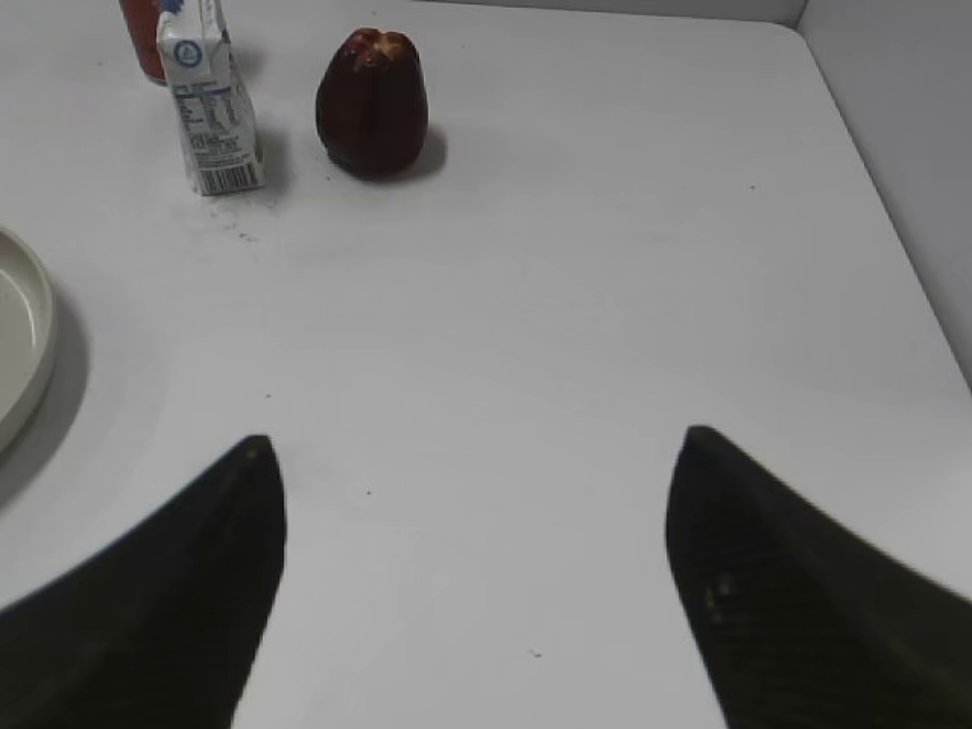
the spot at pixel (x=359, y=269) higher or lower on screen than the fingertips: Higher.
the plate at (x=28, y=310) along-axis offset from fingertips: 26 centimetres.
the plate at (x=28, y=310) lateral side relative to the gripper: Left.
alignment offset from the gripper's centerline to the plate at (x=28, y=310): Left 22 centimetres, down 7 centimetres.
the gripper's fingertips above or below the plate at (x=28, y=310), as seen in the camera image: Below.
